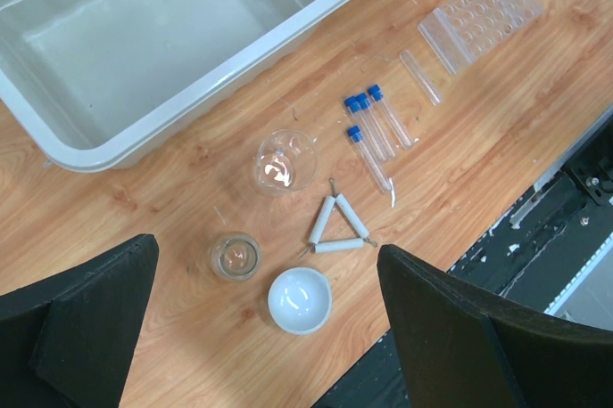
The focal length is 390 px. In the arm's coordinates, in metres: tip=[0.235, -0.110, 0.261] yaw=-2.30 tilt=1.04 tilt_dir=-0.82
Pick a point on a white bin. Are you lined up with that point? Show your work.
White bin: at (109, 58)
Where the gripper would land if it went straight down: (228, 254)
Gap right in the picture ≈ -0.129 m
Gap up in the picture ≈ 0.195 m
Picture right, in the arm's axes = (cos(yaw), sin(yaw)) = (cos(-2.30), sin(-2.30)) = (-0.666, -0.746)
Picture up, in the arm's axes = (-sin(yaw), cos(yaw)) = (0.746, -0.666)
Move = gap right * picture right + gap up * picture up = -0.129 * (-0.666, -0.746) + 0.195 * (0.746, -0.666) = (0.231, -0.034) m
Target = tip + move = (0.235, -0.110) + (0.231, -0.034) = (0.466, -0.144) m
Length of the move = sqrt(0.231^2 + (-0.034)^2) = 0.233 m
Lined up (within 0.02 m)? 0.233 >= 0.02, so no
